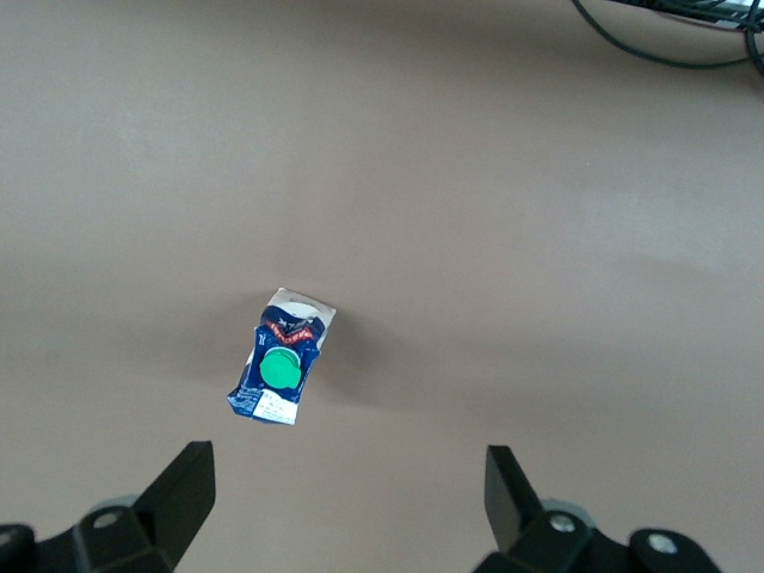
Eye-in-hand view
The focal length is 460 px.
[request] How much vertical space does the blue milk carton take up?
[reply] 19.4 centimetres
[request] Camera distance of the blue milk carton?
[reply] 42.6 centimetres
